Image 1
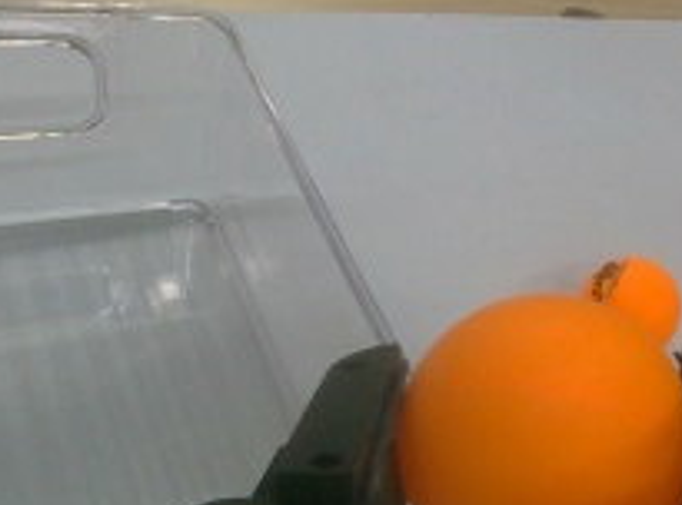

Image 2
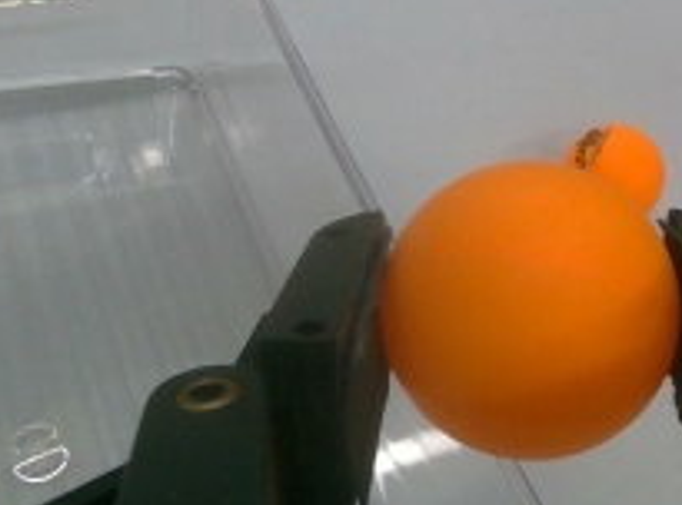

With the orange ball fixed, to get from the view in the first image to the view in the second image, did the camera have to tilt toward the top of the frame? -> no
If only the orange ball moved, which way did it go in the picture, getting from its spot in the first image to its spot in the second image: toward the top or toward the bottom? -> toward the top
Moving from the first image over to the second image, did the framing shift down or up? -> down
